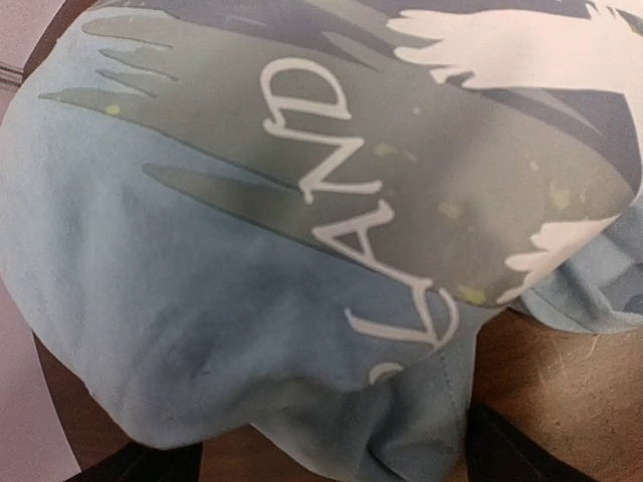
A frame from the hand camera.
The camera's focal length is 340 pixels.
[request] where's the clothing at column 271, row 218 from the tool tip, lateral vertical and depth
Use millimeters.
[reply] Left: 12mm; up: 67mm; back: 4mm
